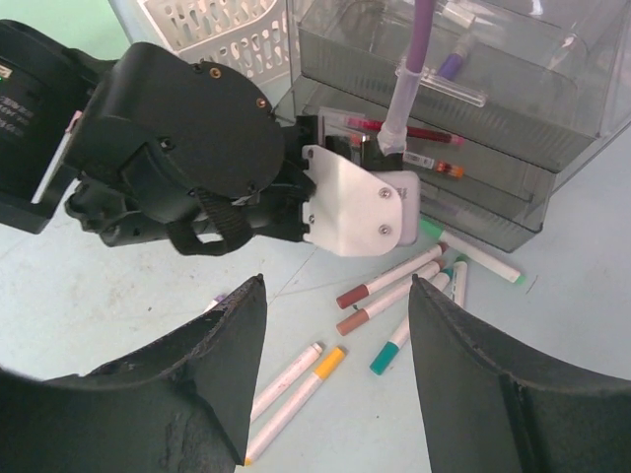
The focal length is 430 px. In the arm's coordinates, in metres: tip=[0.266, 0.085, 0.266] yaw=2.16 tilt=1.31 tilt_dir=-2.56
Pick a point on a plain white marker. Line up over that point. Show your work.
Plain white marker: at (311, 355)
Going straight down, the gripper lands at: (322, 368)
Gap right in the picture ≈ -0.010 m
Gap up in the picture ≈ 0.012 m
Picture right, in the arm's axes = (cos(yaw), sin(yaw)) = (cos(2.16), sin(2.16)) = (-0.556, 0.831)
Picture up, in the arm's axes = (-sin(yaw), cos(yaw)) = (-0.831, -0.556)
Move = gap right * picture right + gap up * picture up = -0.010 * (-0.556, 0.831) + 0.012 * (-0.831, -0.556) = (-0.004, -0.015) m
New position = tip + move = (0.266, 0.085) + (-0.004, -0.015) = (0.262, 0.070) m
Distance to move = sqrt((-0.004)^2 + (-0.015)^2) = 0.016 m
Lined up to begin with (within 0.02 m)? 0.016 < 0.02, so yes
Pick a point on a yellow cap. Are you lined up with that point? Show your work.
Yellow cap: at (336, 355)
Going straight down, the gripper lands at: (322, 368)
Gap right in the picture ≈ 0.012 m
Gap up in the picture ≈ 0.012 m
Picture right, in the arm's axes = (cos(yaw), sin(yaw)) = (cos(2.16), sin(2.16)) = (-0.556, 0.831)
Picture up, in the arm's axes = (-sin(yaw), cos(yaw)) = (-0.831, -0.556)
Move = gap right * picture right + gap up * picture up = 0.012 * (-0.556, 0.831) + 0.012 * (-0.831, -0.556) = (-0.017, 0.003) m
New position = tip + move = (0.266, 0.085) + (-0.017, 0.003) = (0.249, 0.088) m
Distance to move = sqrt((-0.017)^2 + 0.003^2) = 0.017 m
Lined up (within 0.02 m)? 0.017 < 0.02, so yes
